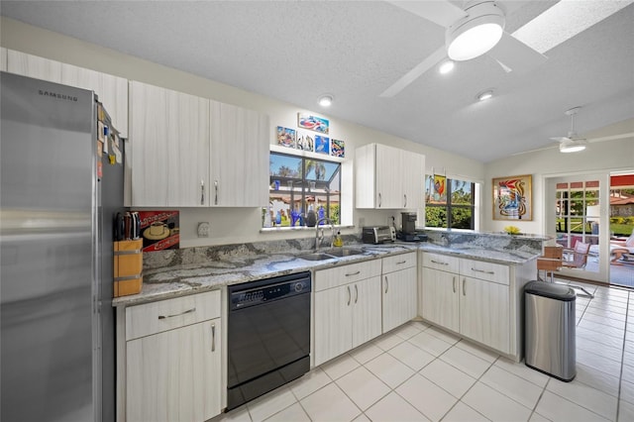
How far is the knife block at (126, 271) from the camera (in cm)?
122.5
